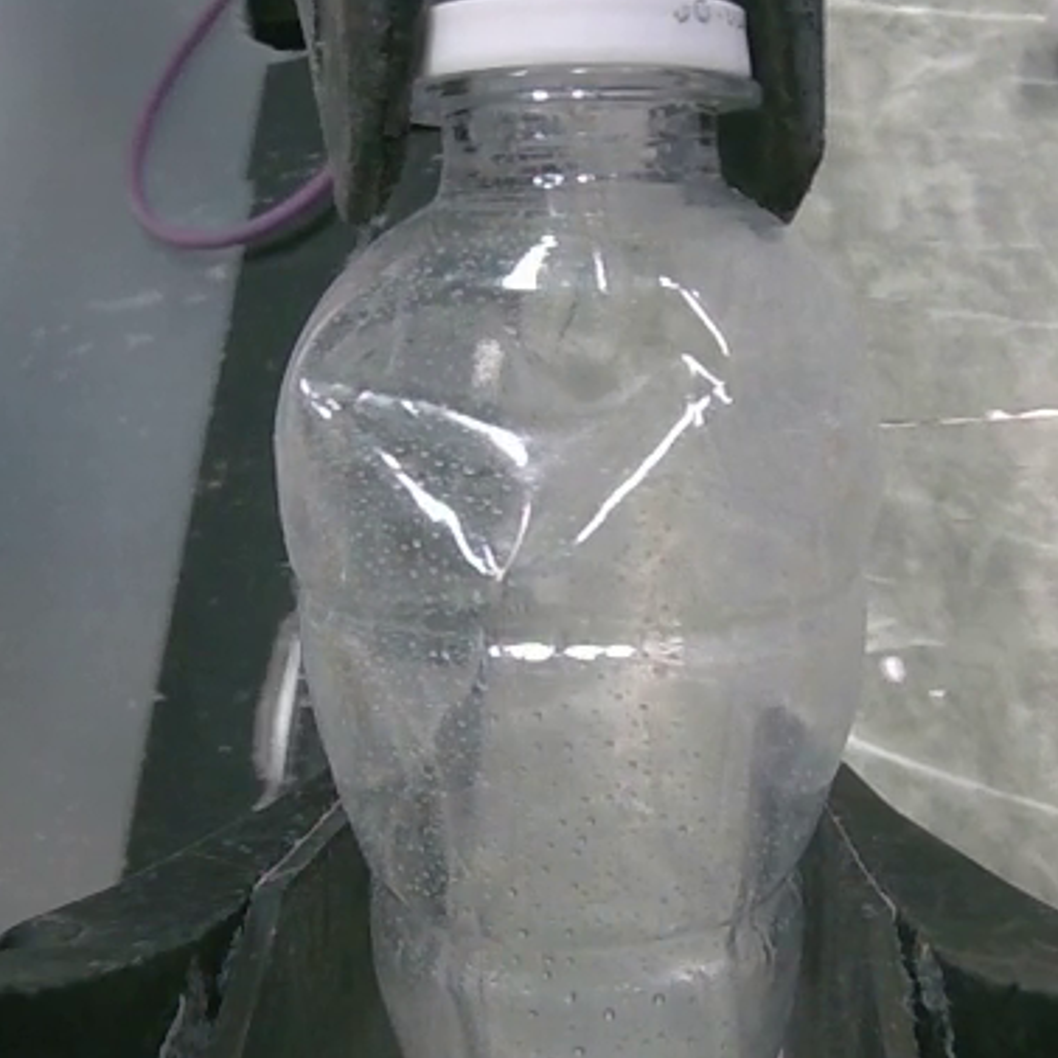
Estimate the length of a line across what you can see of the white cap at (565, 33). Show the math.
True size: about 2.6 cm
Edge pixels: (427, 33), (745, 33)
Size in the image = 745 - 427 = 318 px
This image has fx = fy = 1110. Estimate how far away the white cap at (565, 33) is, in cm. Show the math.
Depth = focal length * true size / size in the image = 1110 * 2.6 / 318 = 9.1 cm
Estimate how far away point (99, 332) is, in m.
0.456
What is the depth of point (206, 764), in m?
0.370
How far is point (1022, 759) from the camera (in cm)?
31.7
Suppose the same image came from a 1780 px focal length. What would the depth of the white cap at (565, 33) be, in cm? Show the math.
Depth = focal length * true size / size in the image = 1780 * 2.6 / 318 = 14.6 cm
